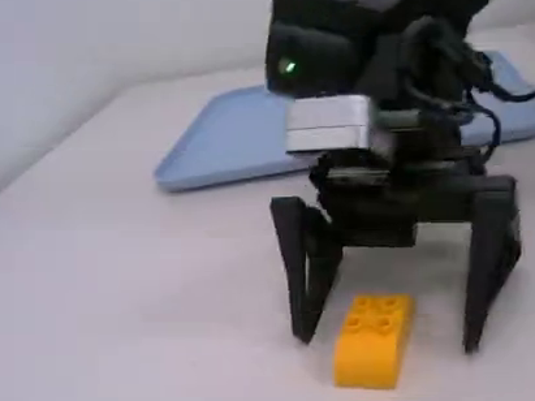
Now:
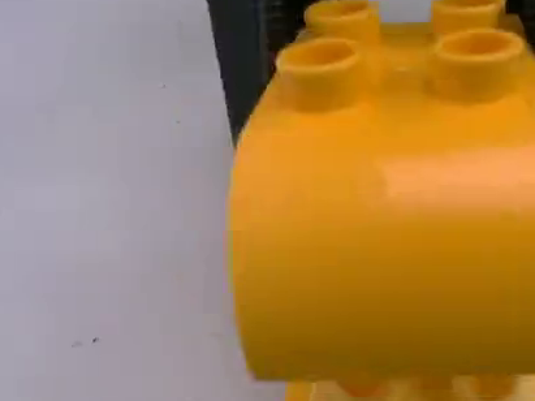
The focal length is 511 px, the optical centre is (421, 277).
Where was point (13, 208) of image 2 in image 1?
out of view
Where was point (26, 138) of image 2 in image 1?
[121, 394]
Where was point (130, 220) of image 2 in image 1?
out of view
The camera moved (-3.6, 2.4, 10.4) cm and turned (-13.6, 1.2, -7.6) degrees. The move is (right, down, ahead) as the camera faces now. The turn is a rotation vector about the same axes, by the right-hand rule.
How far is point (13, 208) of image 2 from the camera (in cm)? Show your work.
In image 1: out of view, so can't triangulate
Estimated depth: about 15.3 cm
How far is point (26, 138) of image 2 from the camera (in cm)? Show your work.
In image 1: (121, 394)
Lens distortion: too large to triangulate
Estimated depth: about 17.6 cm
